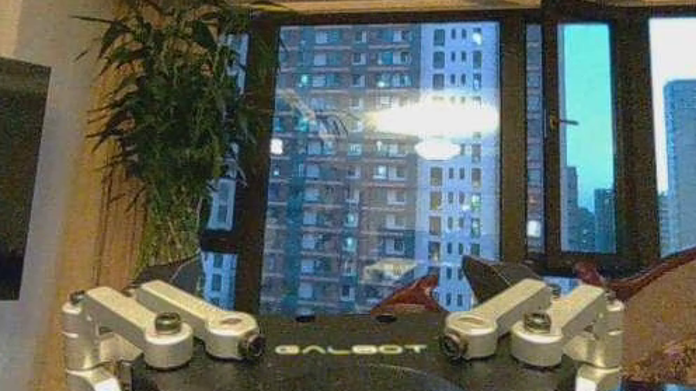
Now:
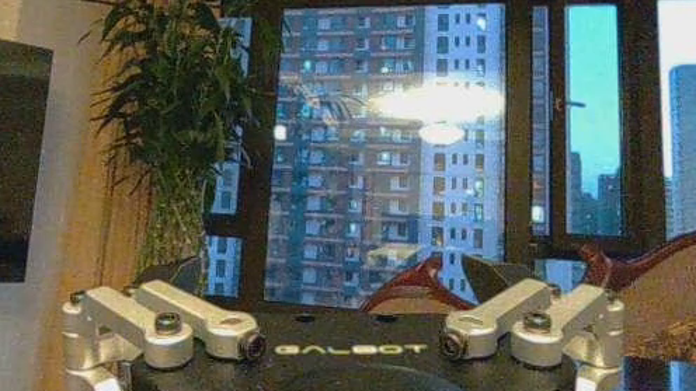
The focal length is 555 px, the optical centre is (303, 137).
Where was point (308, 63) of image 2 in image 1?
[304, 78]
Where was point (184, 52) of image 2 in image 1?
[181, 70]
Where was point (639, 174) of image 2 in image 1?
[633, 189]
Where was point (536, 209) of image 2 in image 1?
[532, 224]
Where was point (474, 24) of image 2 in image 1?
[470, 40]
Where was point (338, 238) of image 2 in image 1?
[335, 253]
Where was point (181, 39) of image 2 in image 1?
[178, 57]
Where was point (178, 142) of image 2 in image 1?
[175, 159]
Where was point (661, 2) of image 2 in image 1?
[653, 20]
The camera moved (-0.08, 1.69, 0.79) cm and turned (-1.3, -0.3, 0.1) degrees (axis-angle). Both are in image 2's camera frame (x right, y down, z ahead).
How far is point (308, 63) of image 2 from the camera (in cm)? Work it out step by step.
Match in image 1: (304, 78)
Lens distortion: small
Corrected for the turn = (304, 78) rotated by (1.3, 0.3, -0.1) degrees = (307, 65)
Shift in y = 65 - 63 = 2 px, too small to triangulate
Depth ≈ 306.2 cm
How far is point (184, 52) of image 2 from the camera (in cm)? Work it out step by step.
Match in image 1: (181, 70)
Lens distortion: small
Corrected for the turn = (181, 70) rotated by (1.3, 0.3, -0.1) degrees = (184, 57)
Shift in y = 57 - 52 = 5 px, too small to triangulate
Depth ≈ 213.5 cm
